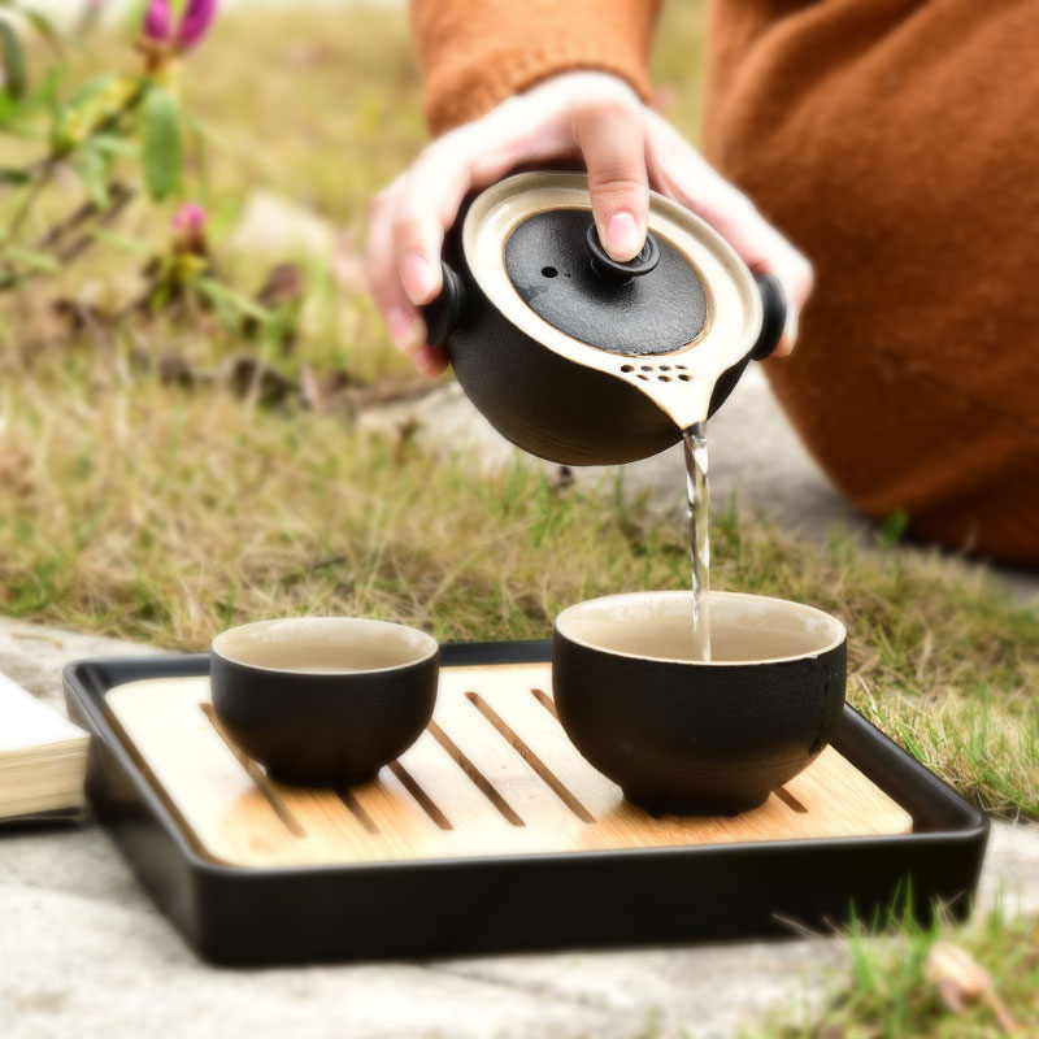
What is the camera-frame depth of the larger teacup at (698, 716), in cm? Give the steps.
Opposite edges: (553, 699), (844, 699)
Actual span parallel to the image plane ~ 9.6 cm
Span in the image = 844 - 553 = 291 px
Focal length ~ 5640 px
Depth = focal length * actual span / span in the image = 5640 * 9.6 / 291 = 186.1 cm
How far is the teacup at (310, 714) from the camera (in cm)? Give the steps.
Opposite edges: (211, 703), (435, 703)
Actual span parallel to the image plane ~ 7.4 cm
Span in the image = 435 - 211 = 224 px
Depth = focal length * actual span / span in the image = 5640 * 7.4 / 224 = 186.3 cm
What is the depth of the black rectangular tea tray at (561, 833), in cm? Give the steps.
Opposite edges: (92, 816), (939, 781)
Actual span parallel to the image plane ~ 27.7 cm
Span in the image = sqrt((939 - 92)**2 + (816 - 781)**2) = 848 px
Depth = focal length * actual span / span in the image = 5640 * 27.7 / 848 = 184.2 cm
